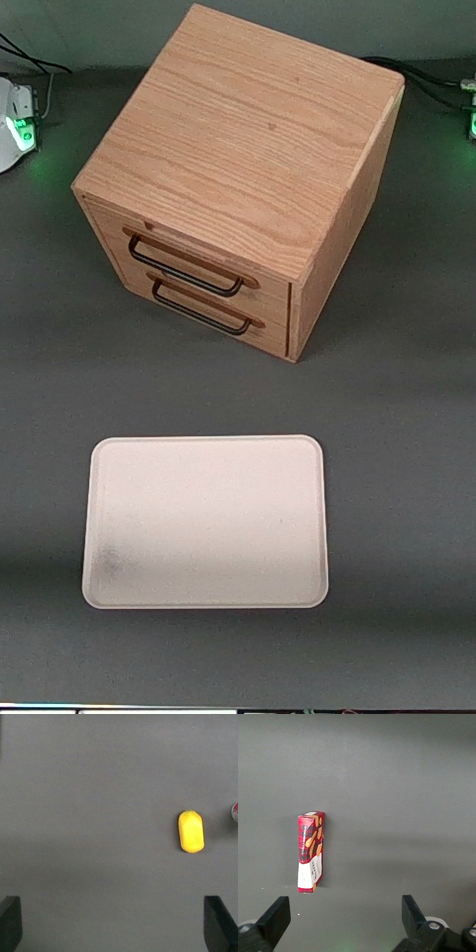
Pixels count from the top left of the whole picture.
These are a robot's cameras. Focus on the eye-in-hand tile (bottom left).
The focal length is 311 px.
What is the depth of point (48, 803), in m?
0.613
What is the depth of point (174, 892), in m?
0.627
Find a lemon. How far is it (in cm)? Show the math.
Location: (191, 831)
Opposite edges: (189, 810), (192, 853)
Apparent size = √((192 − 189)² + (853 − 810)²) = 43 px
Real size ≈ 8.1 cm
Distance = focal length × real size ÷ apparent size = 311 × 8.1 ÷ 43 = 58.6 cm
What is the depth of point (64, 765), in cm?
60.4
